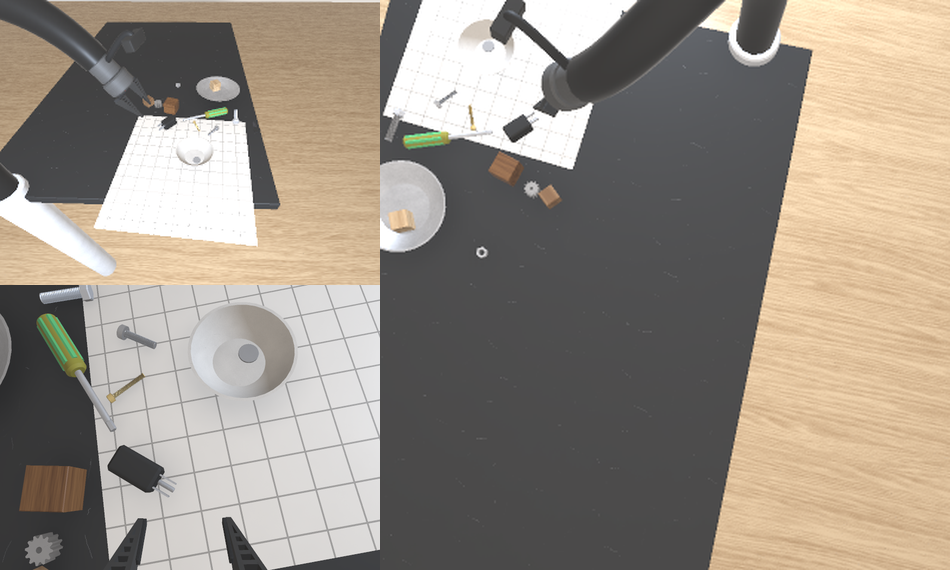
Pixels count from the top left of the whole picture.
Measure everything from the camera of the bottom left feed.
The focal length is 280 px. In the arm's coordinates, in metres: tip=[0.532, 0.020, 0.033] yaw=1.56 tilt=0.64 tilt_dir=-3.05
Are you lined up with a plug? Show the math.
Plug: at (138, 471)
Where the gripper would land, going straight down: (191, 511)
Offset right in the image ≈ -0.045 m
Offset up in the image ≈ 0.036 m
Image right, in the arm's axes = (cos(yaw), sin(yaw)) = (cos(1.56), sin(1.56)) = (0.011, 1.000)
Image up, in the arm's axes = (-sin(yaw), cos(yaw)) = (-1.000, 0.011)
Move = offset right × image right + offset up × image up = -0.045 × (0.011, 1.000) + 0.036 × (-1.000, 0.011) = (-0.036, -0.045) m
Goal = tip + move = (0.532, 0.020) + (-0.036, -0.045) = (0.496, -0.025) m
Length of the move = √((-0.036)² + (-0.045)²) = 0.058 m
Lined up (within 0.02 m)? 0.058 ≥ 0.02, so no
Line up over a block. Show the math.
Block: at (53, 488)
Where the gripper would land, going straight down: (191, 511)
Offset right in the image ≈ -0.115 m
Offset up in the image ≈ 0.020 m
Image right, in the arm's axes = (cos(yaw), sin(yaw)) = (cos(1.56), sin(1.56)) = (0.011, 1.000)
Image up, in the arm's axes = (-sin(yaw), cos(yaw)) = (-1.000, 0.011)
Move = offset right × image right + offset up × image up = -0.115 × (0.011, 1.000) + 0.020 × (-1.000, 0.011) = (-0.021, -0.115) m
Goal = tip + move = (0.532, 0.020) + (-0.021, -0.115) = (0.511, -0.095) m
Length of the move = √((-0.021)² + (-0.115)²) = 0.117 m
Lined up before moving (within 0.02 m)? 0.117 ≥ 0.02, so no
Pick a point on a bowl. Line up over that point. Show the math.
Bowl: at (226, 343)
Where the gripper would land, going straight down: (191, 511)
Offset right in the image ≈ 0.038 m
Offset up in the image ≈ 0.170 m
Image right, in the arm's axes = (cos(yaw), sin(yaw)) = (cos(1.56), sin(1.56)) = (0.011, 1.000)
Image up, in the arm's axes = (-sin(yaw), cos(yaw)) = (-1.000, 0.011)
Move = offset right × image right + offset up × image up = 0.038 × (0.011, 1.000) + 0.170 × (-1.000, 0.011) = (-0.170, 0.040) m
Goal = tip + move = (0.532, 0.020) + (-0.170, 0.040) = (0.362, 0.060) m
Length of the move = √((-0.170)² + 0.040²) = 0.175 m
Lined up before moving (within 0.02 m)? 0.175 ≥ 0.02, so no
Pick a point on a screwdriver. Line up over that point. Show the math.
Screwdriver: at (70, 359)
Where the gripper would land, going straight down: (191, 511)
Offset right in the image ≈ -0.121 m
Offset up in the image ≈ 0.149 m
Image right, in the arm's axes = (cos(yaw), sin(yaw)) = (cos(1.56), sin(1.56)) = (0.011, 1.000)
Image up, in the arm's axes = (-sin(yaw), cos(yaw)) = (-1.000, 0.011)
Move = offset right × image right + offset up × image up = -0.121 × (0.011, 1.000) + 0.149 × (-1.000, 0.011) = (-0.150, -0.119) m
Goal = tip + move = (0.532, 0.020) + (-0.150, -0.119) = (0.382, -0.099) m
Length of the move = √((-0.150)² + (-0.119)²) = 0.191 m
Lined up before moving (within 0.02 m)? 0.191 ≥ 0.02, so no
